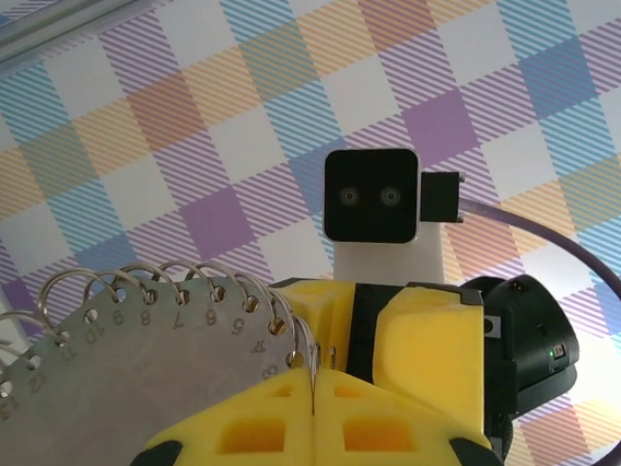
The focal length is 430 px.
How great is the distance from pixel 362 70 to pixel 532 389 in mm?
483

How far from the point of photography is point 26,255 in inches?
25.18

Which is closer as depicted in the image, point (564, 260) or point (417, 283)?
point (417, 283)

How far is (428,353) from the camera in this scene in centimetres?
10.0

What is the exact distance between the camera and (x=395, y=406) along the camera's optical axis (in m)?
0.073

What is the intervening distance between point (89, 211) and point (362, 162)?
563 millimetres

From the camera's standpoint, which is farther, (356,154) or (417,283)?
(356,154)

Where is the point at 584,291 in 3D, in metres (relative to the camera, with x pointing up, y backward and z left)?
(-0.089, -0.644, -0.414)

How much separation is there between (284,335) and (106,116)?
0.602 metres

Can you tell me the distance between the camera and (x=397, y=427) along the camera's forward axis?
0.071m

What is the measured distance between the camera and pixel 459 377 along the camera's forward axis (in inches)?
4.03

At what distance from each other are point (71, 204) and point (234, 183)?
9.61 inches

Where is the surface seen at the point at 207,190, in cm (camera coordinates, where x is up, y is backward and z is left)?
(6.2, -62.7, 15.1)

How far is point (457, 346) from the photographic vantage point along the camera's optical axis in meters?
0.103

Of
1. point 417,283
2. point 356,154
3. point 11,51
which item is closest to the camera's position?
point 417,283

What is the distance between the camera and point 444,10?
1.927ft

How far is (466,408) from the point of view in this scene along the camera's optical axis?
101 mm

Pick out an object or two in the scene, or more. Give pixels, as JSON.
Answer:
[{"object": "numbered keyring plate", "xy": [130, 383]}]
